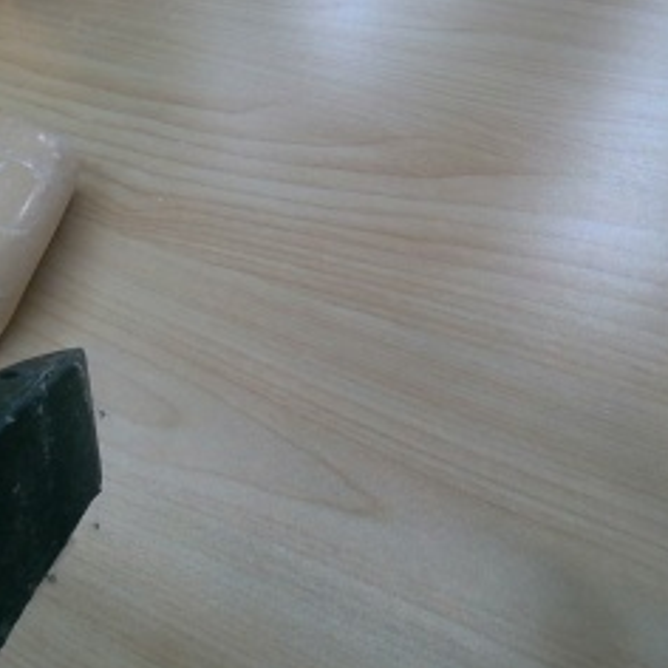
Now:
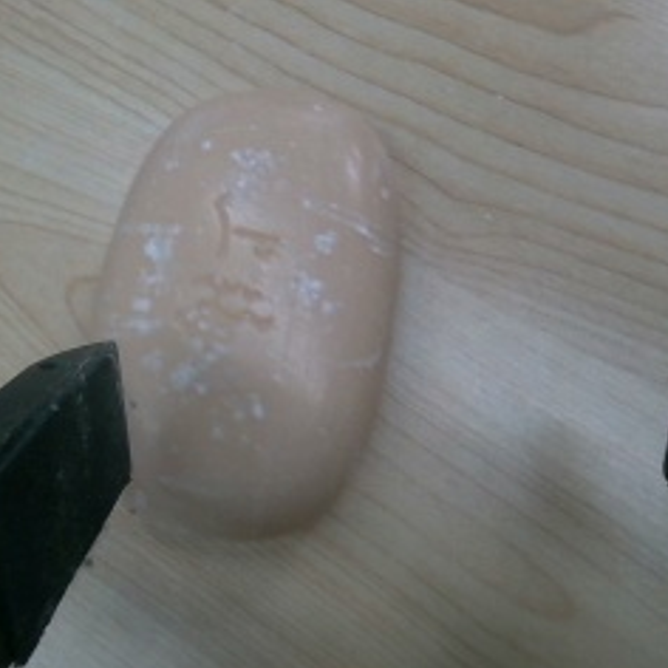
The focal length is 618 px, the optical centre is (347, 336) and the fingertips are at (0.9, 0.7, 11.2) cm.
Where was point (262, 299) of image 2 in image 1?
out of view
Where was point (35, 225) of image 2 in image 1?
out of view
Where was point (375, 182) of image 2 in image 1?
[49, 147]
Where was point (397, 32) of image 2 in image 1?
[118, 117]
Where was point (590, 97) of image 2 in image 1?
[245, 140]
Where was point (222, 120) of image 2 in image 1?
out of view
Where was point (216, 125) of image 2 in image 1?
out of view
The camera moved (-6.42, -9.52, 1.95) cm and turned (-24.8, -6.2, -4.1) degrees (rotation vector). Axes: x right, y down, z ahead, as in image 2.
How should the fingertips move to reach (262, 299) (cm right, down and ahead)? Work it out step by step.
Match in image 1: out of view, so can't triangulate
Depth by eye ≈ 10.8 cm
Right of the camera = (x - centre x) · depth / focal length = (262 - 347) · 10.8 / 618 = -1.5 cm
Down from the camera = (y - centre y) · depth / focal length = (299 - 336) · 10.8 / 618 = -0.6 cm
From the fingertips = (right, down, depth) - fingertips = (-1.5, -0.6, 10.8) - (0.9, 0.7, 11.2) = (-2.4, -1.3, -0.4) cm
Would closing now pinch that exact spot? maybe
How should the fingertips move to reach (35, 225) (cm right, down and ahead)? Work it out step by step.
Match in image 1: out of view, so can't triangulate
Depth by eye ≈ 14.6 cm
Right of the camera = (x - centre x) · depth / focal length = (35 - 347) · 14.6 / 618 = -7.4 cm
Down from the camera = (y - centre y) · depth / focal length = (225 - 336) · 14.6 / 618 = -2.6 cm
From the fingertips = (right, down, depth) - fingertips = (-7.4, -2.6, 14.6) - (0.9, 0.7, 11.2) = (-8.3, -3.3, 3.4) cm
Would closing now pinch that exact spot? no
